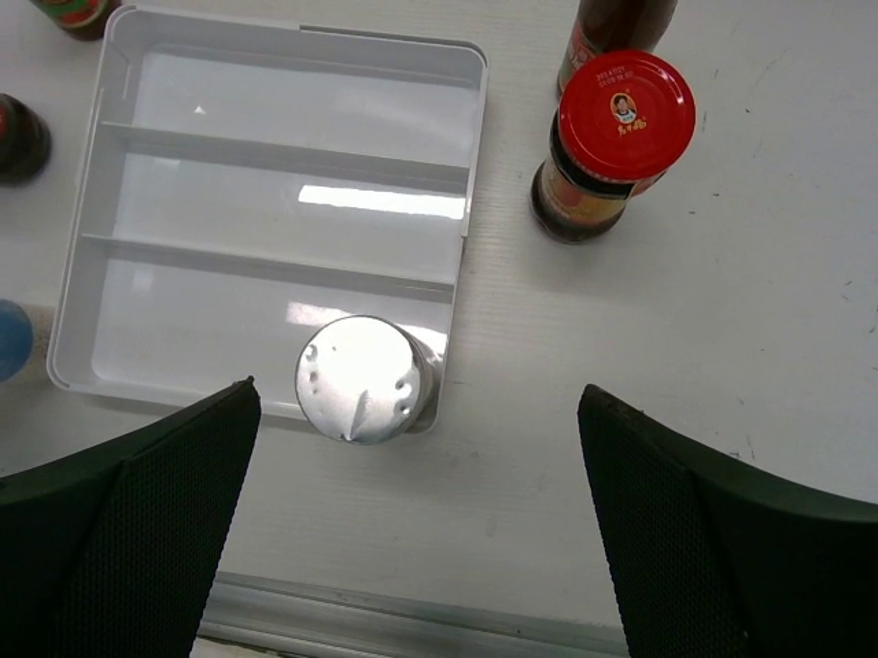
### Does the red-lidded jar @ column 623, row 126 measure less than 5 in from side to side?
Yes

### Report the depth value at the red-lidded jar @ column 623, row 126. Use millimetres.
It's roughly 259 mm from the lens.

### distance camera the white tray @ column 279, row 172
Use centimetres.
Looks like 40 cm.

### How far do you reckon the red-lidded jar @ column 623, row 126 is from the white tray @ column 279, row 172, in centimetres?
About 25 cm, straight-line.

